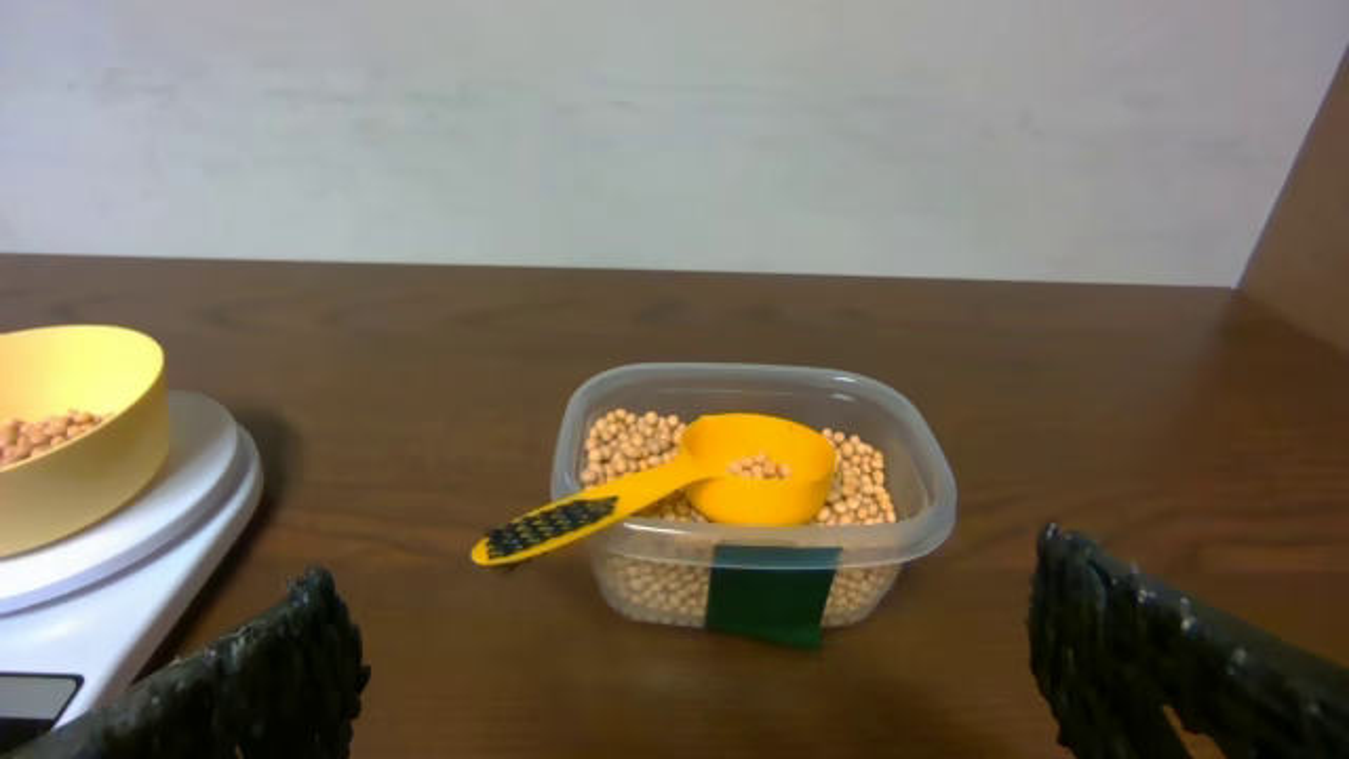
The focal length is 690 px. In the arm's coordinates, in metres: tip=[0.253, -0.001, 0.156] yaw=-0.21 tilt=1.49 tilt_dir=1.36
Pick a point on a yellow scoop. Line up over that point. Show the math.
Yellow scoop: pixel (724, 439)
Going straight down, the gripper lands: below the image
Gap right in the image ≈ 0.029 m
Gap up in the image ≈ 0.192 m
Image right, in the arm's axes = (cos(yaw), sin(yaw)) = (cos(-0.21), sin(-0.21)) = (0.978, -0.208)
Image up, in the arm's axes = (-sin(yaw), cos(yaw)) = (0.208, 0.978)
Move = gap right * image right + gap up * image up = 0.029 * (0.978, -0.208) + 0.192 * (0.208, 0.978) = (0.068, 0.182) m
Goal = tip + move = (0.253, -0.001) + (0.068, 0.182) = (0.321, 0.181) m
Distance to move = sqrt(0.068^2 + 0.182^2) = 0.194 m
Lined up already (within 0.02 m)? 0.194 >= 0.02, so no
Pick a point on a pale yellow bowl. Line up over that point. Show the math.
Pale yellow bowl: pixel (81, 367)
Going straight down, the gripper lands: below the image
Gap right in the image ≈ -0.275 m
Gap up in the image ≈ 0.212 m
Image right, in the arm's axes = (cos(yaw), sin(yaw)) = (cos(-0.21), sin(-0.21)) = (0.978, -0.208)
Image up, in the arm's axes = (-sin(yaw), cos(yaw)) = (0.208, 0.978)
Move = gap right * image right + gap up * image up = -0.275 * (0.978, -0.208) + 0.212 * (0.208, 0.978) = (-0.225, 0.265) m
Goal = tip + move = (0.253, -0.001) + (-0.225, 0.265) = (0.028, 0.264) m
Distance to move = sqrt((-0.225)^2 + 0.265^2) = 0.348 m
Lined up already (within 0.02 m)? 0.348 >= 0.02, so no
